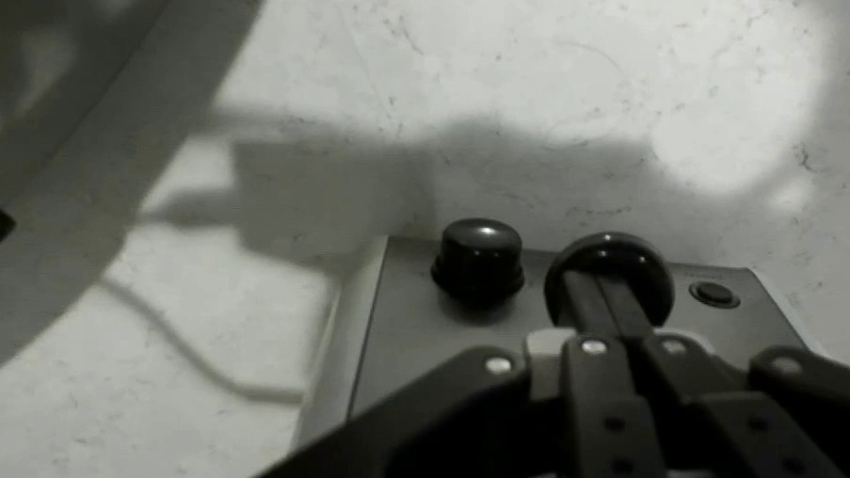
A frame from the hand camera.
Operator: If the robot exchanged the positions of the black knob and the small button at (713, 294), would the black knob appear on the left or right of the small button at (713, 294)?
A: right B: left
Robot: A: right
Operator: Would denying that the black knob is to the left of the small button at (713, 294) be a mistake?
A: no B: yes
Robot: B: yes
